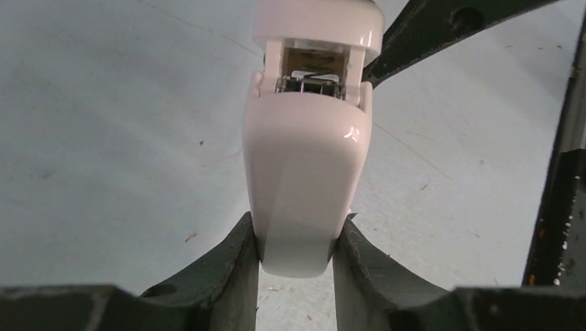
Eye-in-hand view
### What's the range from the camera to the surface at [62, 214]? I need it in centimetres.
It's 17.7 cm away.

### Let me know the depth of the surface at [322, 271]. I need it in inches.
It's 5.3 in away.

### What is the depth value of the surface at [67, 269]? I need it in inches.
Somewhere near 6.8 in.

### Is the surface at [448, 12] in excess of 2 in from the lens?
Yes

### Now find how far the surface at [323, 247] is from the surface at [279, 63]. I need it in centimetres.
Somewhere around 6.3 cm.

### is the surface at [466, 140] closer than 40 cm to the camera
Yes

